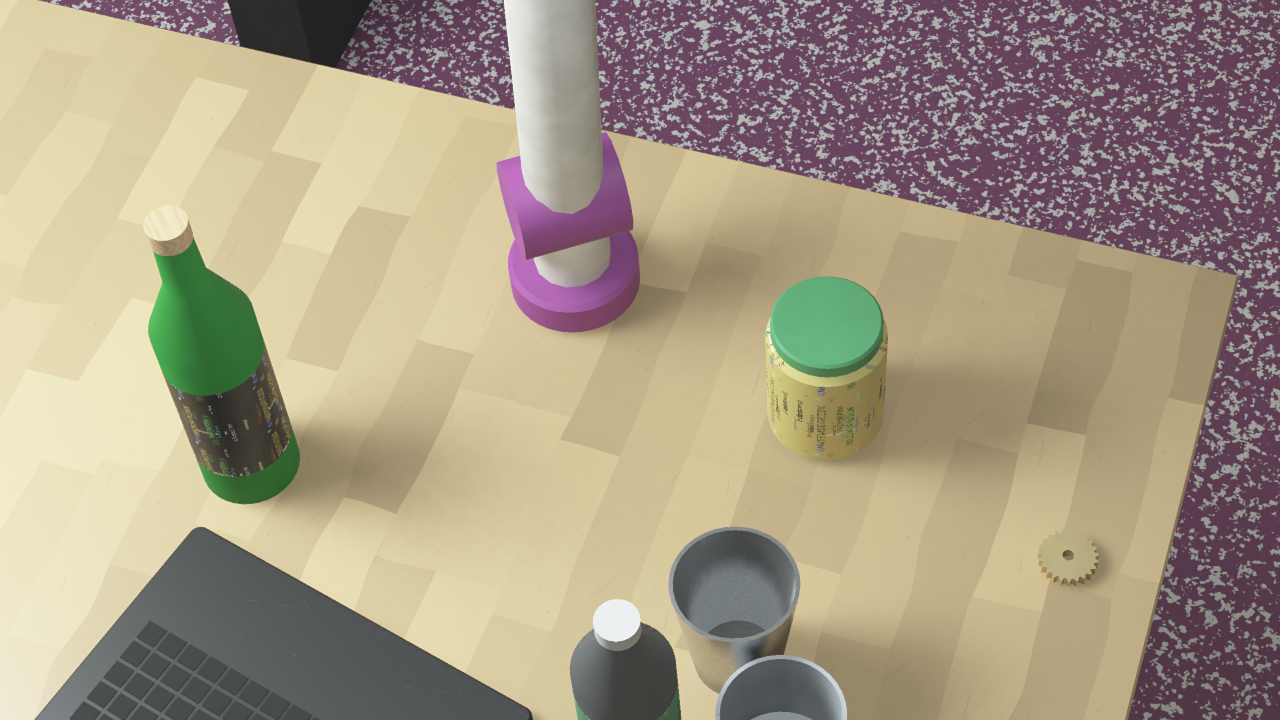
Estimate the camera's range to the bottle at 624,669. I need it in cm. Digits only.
152

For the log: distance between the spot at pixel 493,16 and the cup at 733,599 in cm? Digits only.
144

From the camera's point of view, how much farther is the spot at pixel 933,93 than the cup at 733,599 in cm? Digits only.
117

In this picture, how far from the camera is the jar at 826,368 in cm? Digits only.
171

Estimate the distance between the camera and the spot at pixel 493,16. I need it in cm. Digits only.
300

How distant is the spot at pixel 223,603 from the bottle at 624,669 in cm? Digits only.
38

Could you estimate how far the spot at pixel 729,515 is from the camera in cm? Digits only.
179

